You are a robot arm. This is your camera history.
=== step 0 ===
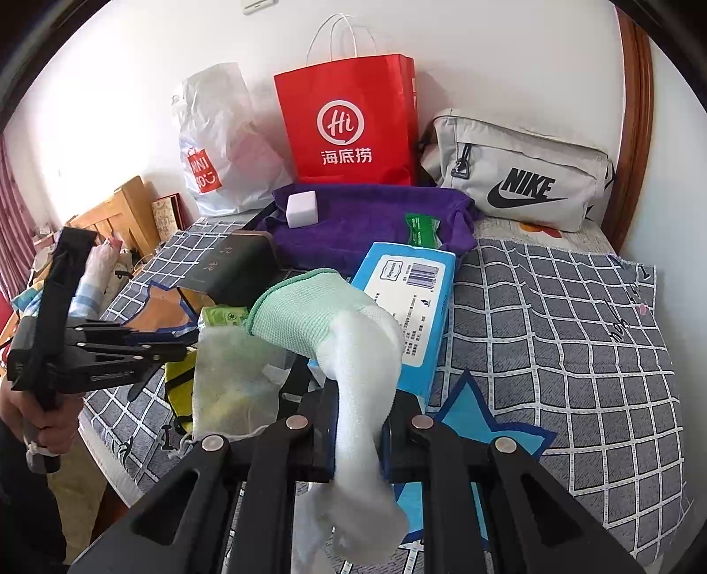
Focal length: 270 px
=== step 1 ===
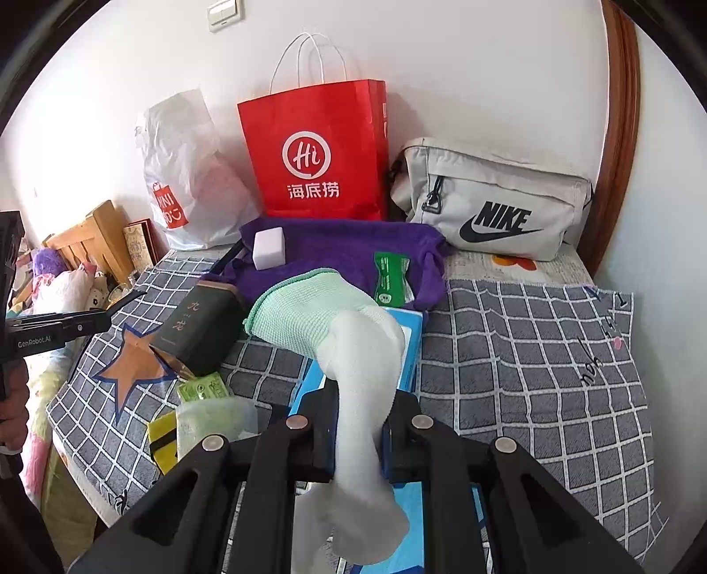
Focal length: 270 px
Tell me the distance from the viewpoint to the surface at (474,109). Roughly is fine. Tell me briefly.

It's 38 cm away.

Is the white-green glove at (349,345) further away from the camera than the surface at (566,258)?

no

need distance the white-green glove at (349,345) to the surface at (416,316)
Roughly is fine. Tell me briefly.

About 18 cm apart.

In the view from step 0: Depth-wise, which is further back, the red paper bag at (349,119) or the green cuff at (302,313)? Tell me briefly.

The farther one is the red paper bag.

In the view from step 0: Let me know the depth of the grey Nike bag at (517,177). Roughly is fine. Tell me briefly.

Looks like 35 cm.

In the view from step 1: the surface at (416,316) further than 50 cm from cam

no

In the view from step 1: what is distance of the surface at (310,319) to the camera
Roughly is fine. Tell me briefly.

The camera is 12 cm from the surface at (310,319).

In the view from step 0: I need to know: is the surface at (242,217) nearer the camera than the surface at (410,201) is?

no

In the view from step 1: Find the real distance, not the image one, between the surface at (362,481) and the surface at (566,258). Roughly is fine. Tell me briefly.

Roughly 55 cm.

